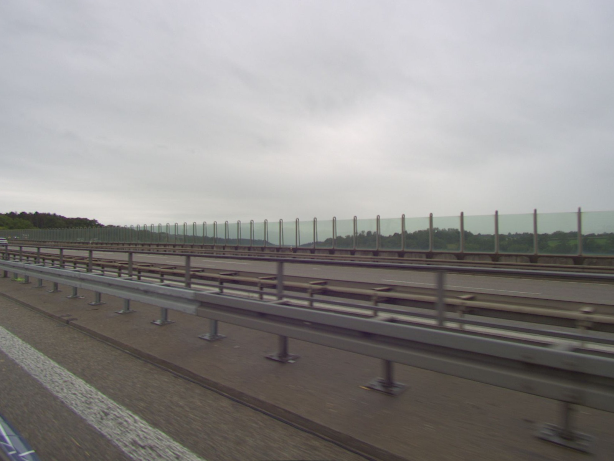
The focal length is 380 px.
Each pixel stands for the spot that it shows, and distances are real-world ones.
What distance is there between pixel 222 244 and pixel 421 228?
21592 millimetres

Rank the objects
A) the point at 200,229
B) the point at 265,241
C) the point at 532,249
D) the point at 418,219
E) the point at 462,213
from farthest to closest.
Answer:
1. the point at 200,229
2. the point at 265,241
3. the point at 418,219
4. the point at 462,213
5. the point at 532,249

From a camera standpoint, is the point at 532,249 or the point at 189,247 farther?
the point at 189,247

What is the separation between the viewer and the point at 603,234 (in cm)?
1965

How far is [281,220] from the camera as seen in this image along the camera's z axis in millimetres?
34754

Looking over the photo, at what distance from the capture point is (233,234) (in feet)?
128

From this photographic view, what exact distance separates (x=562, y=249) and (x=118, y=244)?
54523 millimetres

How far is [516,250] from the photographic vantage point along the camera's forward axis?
871 inches

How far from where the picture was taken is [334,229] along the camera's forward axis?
3081 centimetres

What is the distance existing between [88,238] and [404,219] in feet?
191

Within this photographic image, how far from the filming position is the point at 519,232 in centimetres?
2211

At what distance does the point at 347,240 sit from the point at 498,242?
10.8 meters

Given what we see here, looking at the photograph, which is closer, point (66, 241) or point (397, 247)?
point (397, 247)

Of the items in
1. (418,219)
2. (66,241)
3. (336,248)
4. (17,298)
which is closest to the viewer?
(17,298)

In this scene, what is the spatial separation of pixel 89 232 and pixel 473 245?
62388mm

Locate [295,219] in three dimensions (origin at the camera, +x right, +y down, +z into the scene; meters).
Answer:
(-1.00, -0.97, 33.28)

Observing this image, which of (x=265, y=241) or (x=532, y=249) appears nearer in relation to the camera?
(x=532, y=249)

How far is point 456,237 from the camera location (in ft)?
80.0

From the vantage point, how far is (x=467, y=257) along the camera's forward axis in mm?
23741

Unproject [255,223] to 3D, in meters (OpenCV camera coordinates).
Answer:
(-4.98, -0.63, 36.53)

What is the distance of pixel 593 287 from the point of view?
16.3 metres

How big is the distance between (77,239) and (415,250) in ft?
212

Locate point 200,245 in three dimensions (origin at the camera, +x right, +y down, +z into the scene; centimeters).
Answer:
(-1187, 161, 4253)
